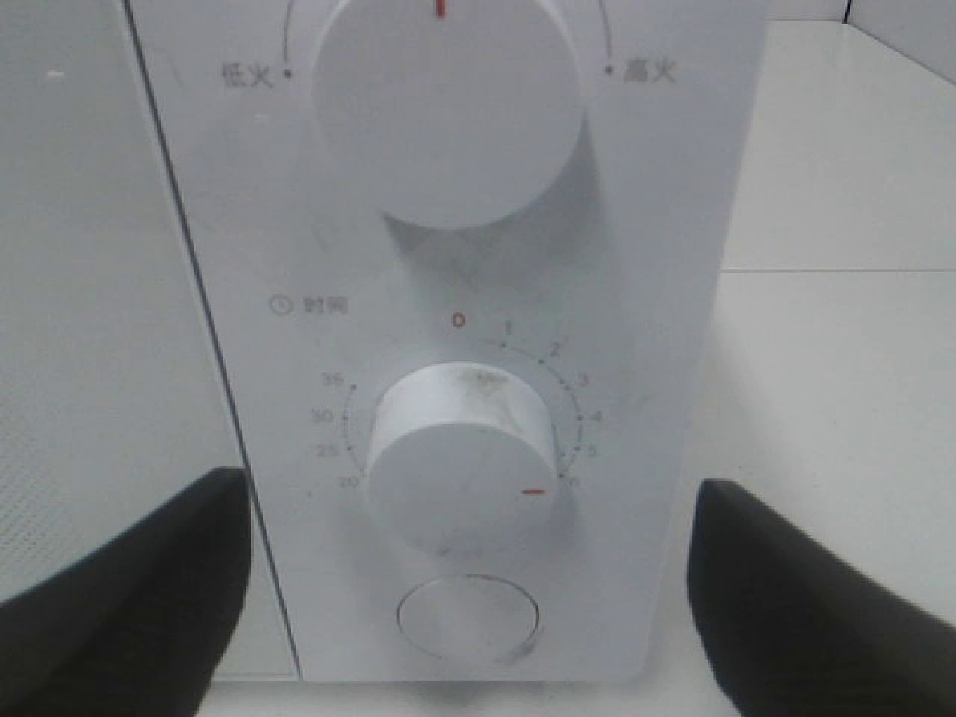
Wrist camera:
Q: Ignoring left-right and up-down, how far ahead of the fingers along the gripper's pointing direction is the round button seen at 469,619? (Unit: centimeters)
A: 4.9cm more.
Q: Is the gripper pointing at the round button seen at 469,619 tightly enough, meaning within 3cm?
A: no
